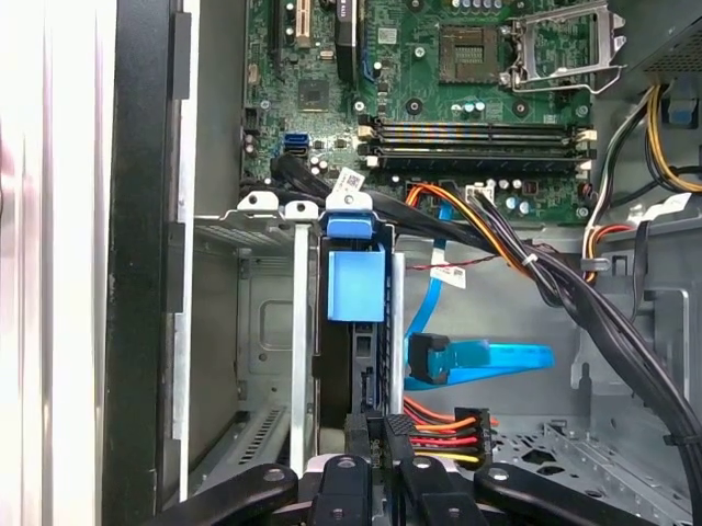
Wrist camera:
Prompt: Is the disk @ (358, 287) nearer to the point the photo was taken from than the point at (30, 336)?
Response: yes

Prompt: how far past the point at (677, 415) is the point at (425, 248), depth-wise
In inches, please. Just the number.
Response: 4.9

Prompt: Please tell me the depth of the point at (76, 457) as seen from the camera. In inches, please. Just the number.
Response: 12.7

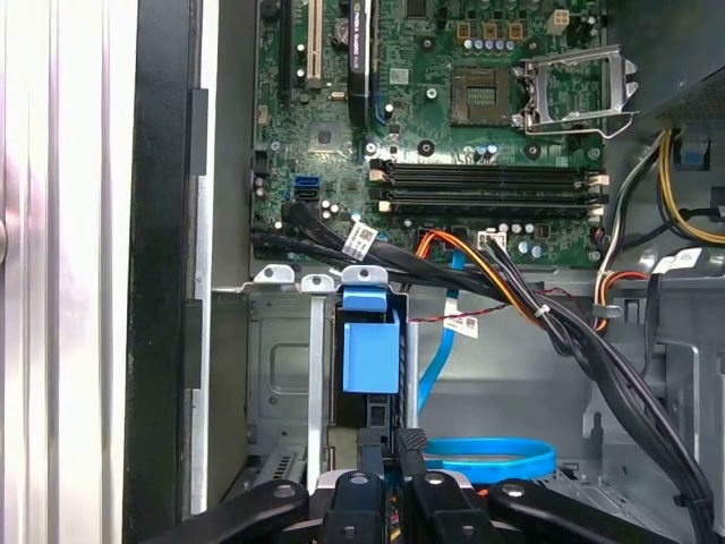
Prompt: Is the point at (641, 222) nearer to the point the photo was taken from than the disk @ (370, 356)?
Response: no

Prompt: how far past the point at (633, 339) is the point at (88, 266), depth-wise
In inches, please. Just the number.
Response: 2.7

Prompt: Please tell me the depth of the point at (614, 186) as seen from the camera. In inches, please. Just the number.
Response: 12.6

